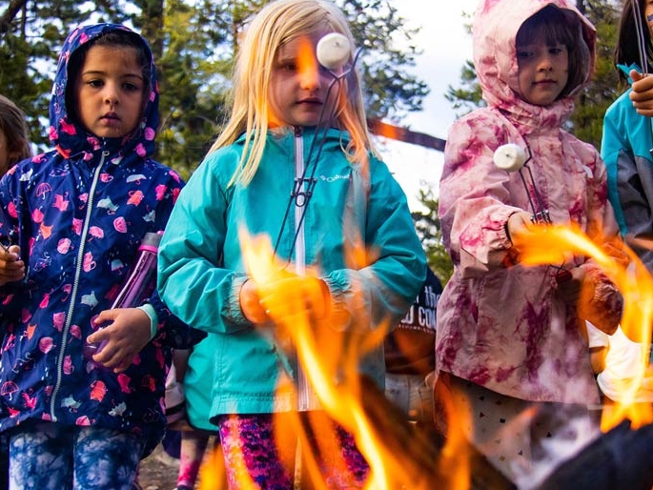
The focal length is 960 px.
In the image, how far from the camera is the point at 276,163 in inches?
113

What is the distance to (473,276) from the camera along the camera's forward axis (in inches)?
114

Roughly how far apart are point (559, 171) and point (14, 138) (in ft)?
7.57

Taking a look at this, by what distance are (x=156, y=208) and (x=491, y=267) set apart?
1.12m

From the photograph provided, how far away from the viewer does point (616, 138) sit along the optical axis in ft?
10.7

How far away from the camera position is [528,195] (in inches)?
115

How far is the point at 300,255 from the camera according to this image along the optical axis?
8.96 ft

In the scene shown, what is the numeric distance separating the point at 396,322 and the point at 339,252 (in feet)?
0.86

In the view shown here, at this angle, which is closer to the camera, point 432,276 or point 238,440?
point 238,440

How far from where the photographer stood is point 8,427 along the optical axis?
9.47 ft

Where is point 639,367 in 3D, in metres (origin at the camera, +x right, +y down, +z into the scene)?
(1.02, 0.40, 3.11)

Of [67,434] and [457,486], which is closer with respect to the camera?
[457,486]

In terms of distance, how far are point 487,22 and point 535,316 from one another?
100cm

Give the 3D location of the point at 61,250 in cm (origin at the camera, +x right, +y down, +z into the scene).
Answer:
(-83, 2, 304)

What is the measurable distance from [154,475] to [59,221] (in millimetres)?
3729

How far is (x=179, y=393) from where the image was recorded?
5.03 m

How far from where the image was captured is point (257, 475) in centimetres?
256

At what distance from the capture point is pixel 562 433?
2.92 meters

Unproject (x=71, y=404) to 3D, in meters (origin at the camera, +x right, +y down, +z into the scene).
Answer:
(-0.74, 0.47, 2.85)

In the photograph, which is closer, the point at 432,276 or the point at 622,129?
the point at 622,129

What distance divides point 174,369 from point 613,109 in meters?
2.81

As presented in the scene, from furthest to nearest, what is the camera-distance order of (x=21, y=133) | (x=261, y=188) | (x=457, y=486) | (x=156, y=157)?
(x=156, y=157) > (x=21, y=133) > (x=261, y=188) > (x=457, y=486)

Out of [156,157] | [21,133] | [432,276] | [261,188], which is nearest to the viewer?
[261,188]
